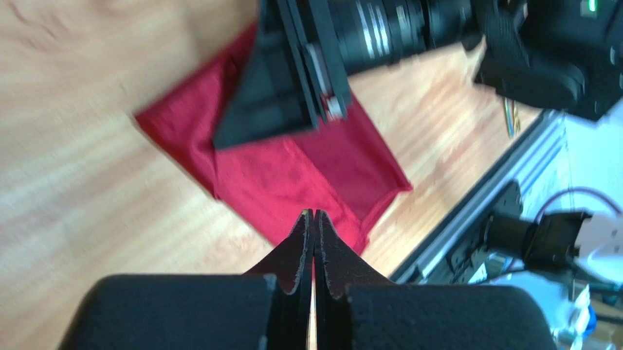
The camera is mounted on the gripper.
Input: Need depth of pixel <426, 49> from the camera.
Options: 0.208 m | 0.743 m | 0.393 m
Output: 0.208 m
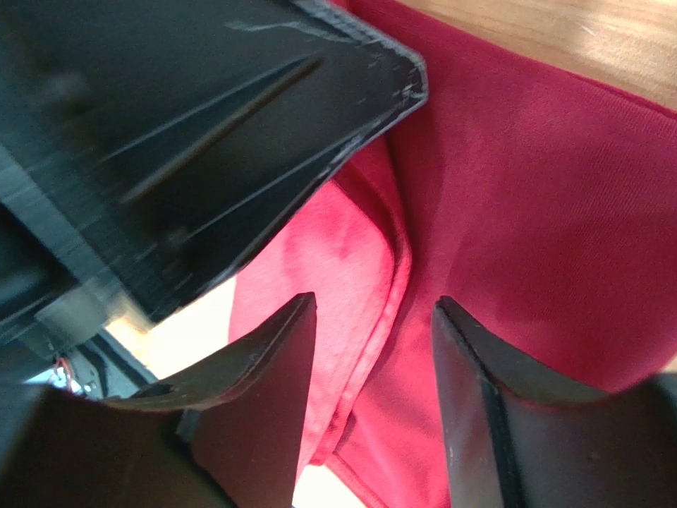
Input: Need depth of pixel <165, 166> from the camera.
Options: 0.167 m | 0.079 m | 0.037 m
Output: 0.079 m
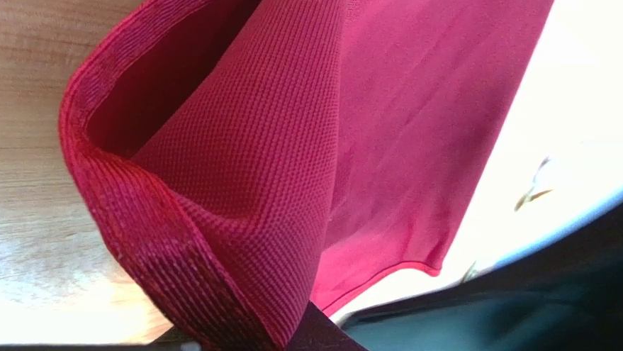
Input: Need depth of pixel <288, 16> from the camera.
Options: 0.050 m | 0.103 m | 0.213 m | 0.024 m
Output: 0.103 m
